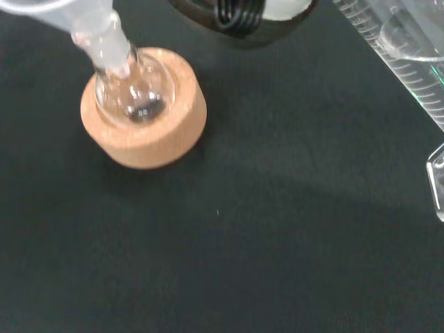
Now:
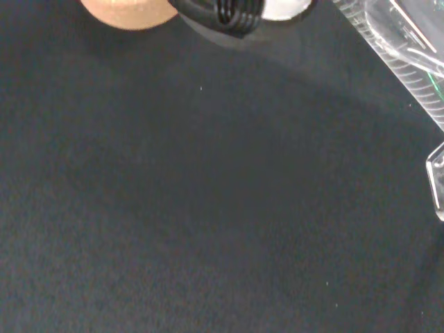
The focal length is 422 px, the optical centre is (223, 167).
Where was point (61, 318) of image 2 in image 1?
out of view
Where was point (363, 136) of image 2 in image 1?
[395, 244]
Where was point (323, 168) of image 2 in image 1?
[358, 285]
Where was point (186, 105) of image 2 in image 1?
[204, 233]
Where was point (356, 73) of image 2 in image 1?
[373, 181]
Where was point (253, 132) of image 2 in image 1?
[275, 252]
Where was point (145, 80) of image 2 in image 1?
[164, 214]
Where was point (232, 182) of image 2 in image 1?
[258, 310]
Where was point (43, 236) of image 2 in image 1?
out of view
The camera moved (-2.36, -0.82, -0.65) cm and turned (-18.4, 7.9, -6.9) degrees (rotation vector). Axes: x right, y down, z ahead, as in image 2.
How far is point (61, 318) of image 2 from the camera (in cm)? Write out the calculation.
Match in image 1: out of view, so can't triangulate
Depth ≈ 24.1 cm
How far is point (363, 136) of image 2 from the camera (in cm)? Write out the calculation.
Match in image 1: (395, 244)
Lens distortion: small
Without the rotation = (395, 244) rotated by (18.4, -7.9, 6.9) degrees = (327, 123)
Disparity in x = 327 - 363 = -36 px
Pixels from centre = 327 - 223 = 104 px
Depth = (focal length · move right - pixels from centre · move ahead) / disparity = (422 · (-2.36) - 104 · (-0.65)) / (-36) = (-995.92 - (-67.6)) / (-36) = -928.32 / (-36) = 25.8 cm
